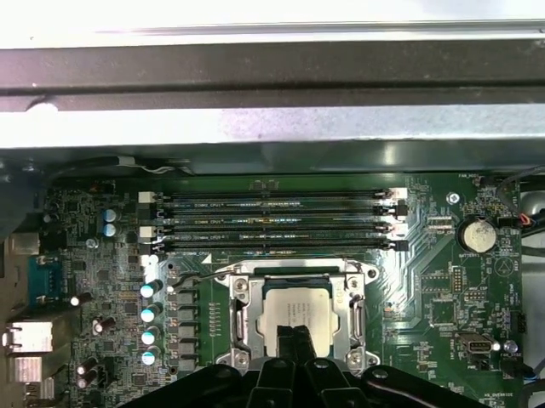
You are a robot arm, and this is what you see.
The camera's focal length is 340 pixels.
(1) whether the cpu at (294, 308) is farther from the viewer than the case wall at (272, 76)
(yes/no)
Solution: Yes
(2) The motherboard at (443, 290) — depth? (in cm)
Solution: It's roughly 21 cm from the lens.
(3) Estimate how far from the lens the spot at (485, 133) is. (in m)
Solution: Looks like 0.06 m.
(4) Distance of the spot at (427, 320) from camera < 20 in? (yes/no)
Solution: Yes
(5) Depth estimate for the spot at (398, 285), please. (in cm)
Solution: Roughly 21 cm from the viewpoint.
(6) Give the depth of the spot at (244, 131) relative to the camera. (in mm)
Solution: Maybe 63 mm.
